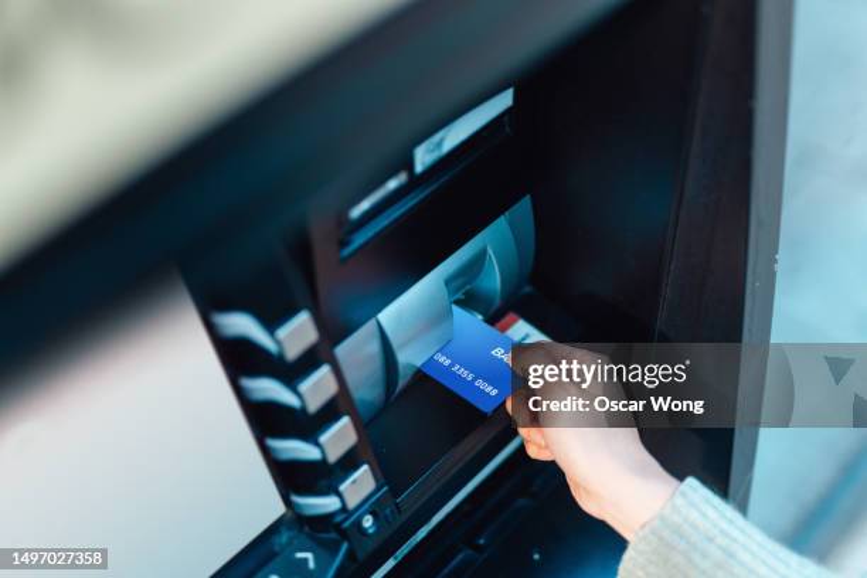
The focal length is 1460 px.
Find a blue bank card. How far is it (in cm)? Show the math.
Position in the image: (473, 361)
Opposite edges: (452, 306), (493, 410)
Span in pixels = sqrt((493 - 452)^2 + (410 - 306)^2) = 112 px
Physical span: about 7.4 cm
Depth = focal length * physical span / span in pixels = 1460 * 7.4 / 112 = 96.5 cm
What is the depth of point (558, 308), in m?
1.021
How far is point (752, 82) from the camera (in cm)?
77.2
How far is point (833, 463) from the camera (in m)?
1.234
